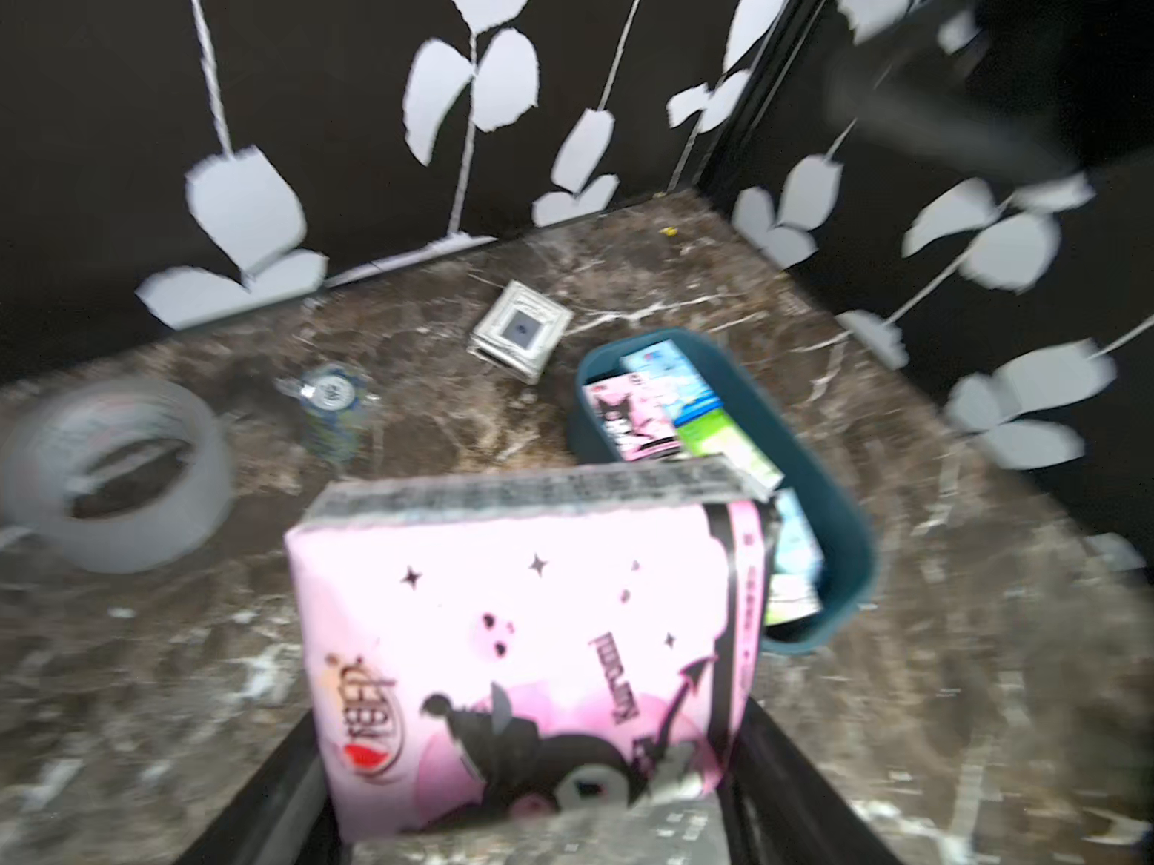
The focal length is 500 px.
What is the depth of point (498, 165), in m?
0.51
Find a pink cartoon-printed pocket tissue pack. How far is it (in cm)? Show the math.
Location: (527, 655)
Endpoints: (304, 668), (761, 610)
Size in the image = √((761 - 304)² + (668 - 610)²) = 461 px
Real size ≈ 6.3 cm
Depth = focal length × real size / size in the image = 500 × 6.3 / 461 = 6.8 cm
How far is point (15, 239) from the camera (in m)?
0.30
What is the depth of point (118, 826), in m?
0.23
